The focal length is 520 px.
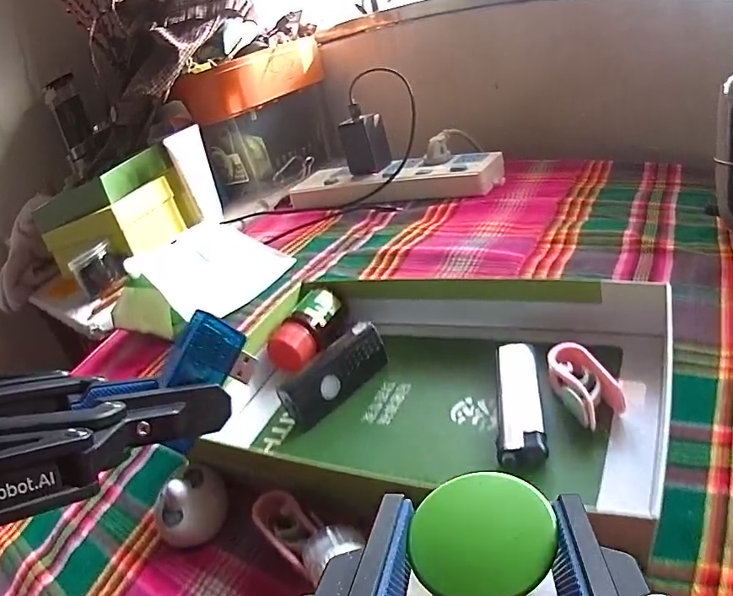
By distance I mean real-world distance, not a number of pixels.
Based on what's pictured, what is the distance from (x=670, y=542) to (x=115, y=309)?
476 mm

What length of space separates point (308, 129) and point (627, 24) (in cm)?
50.3

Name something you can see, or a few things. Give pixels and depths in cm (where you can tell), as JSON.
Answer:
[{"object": "box", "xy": [657, 396]}, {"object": "white ball", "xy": [191, 506], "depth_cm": 23.3}, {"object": "green button", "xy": [484, 544], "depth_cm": 9.7}, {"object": "pink clip", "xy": [585, 383], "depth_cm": 22.7}]

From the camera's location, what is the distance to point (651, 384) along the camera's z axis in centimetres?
22.8

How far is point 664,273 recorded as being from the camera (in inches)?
12.28

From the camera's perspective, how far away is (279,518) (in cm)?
21.6

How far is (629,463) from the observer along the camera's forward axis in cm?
19.4

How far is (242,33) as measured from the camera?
2.272 feet

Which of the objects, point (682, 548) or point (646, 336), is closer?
point (682, 548)

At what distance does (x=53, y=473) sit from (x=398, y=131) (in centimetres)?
71.4

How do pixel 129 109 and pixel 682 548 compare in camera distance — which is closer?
pixel 682 548

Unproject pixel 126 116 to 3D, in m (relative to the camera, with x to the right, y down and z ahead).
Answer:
(-0.384, -0.291, 0.720)

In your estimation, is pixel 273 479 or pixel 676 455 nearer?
pixel 676 455

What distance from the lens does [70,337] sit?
1125mm

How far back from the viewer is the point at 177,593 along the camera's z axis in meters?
0.211

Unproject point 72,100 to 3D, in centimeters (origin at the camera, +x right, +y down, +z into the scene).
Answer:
(-70.0, -47.3, 100.8)

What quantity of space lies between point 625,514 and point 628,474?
2.20 inches

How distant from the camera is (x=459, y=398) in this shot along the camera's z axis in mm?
265
